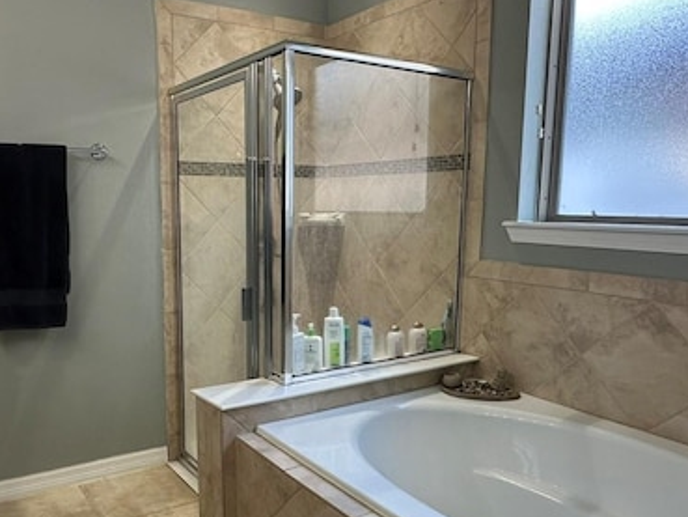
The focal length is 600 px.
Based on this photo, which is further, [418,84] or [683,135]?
[418,84]

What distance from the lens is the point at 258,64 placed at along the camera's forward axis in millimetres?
2029

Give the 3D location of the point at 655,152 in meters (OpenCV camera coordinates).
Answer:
(0.96, -0.32, 2.00)

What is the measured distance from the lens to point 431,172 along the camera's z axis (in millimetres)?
2476

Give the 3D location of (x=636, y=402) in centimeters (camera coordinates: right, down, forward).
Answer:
(90, 45, 195)

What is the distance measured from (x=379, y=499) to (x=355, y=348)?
2.79 feet

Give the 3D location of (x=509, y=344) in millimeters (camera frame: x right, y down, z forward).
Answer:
(605, 324, 2287)

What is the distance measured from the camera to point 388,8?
106 inches

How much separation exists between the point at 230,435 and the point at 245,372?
44 cm

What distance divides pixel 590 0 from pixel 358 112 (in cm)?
85

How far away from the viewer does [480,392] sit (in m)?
2.20

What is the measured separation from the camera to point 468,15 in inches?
93.3

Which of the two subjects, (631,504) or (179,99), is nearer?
(631,504)

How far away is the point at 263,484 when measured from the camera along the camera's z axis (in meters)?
1.67

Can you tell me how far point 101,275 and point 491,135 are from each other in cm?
166

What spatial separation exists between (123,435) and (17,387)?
0.52 metres

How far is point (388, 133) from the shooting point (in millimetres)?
2494

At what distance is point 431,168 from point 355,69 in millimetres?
508

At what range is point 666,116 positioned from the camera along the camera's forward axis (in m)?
1.98

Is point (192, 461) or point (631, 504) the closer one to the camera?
point (631, 504)

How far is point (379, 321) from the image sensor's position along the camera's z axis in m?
2.39
